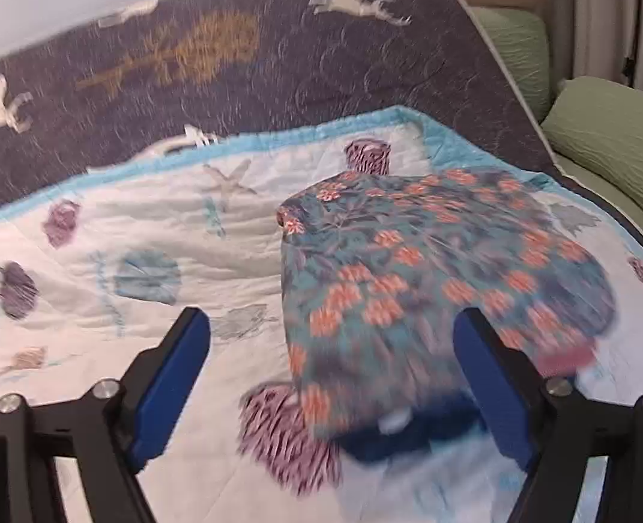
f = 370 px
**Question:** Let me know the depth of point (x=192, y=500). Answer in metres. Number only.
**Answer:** 0.214

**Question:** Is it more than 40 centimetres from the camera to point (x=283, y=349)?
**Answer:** No

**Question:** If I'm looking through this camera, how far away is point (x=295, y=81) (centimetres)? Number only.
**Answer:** 67.6

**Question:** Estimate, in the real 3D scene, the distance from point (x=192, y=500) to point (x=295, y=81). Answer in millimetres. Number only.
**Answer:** 708

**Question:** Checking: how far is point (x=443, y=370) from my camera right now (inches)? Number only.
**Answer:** 7.0

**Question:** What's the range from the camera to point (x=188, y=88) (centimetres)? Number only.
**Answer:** 64.8

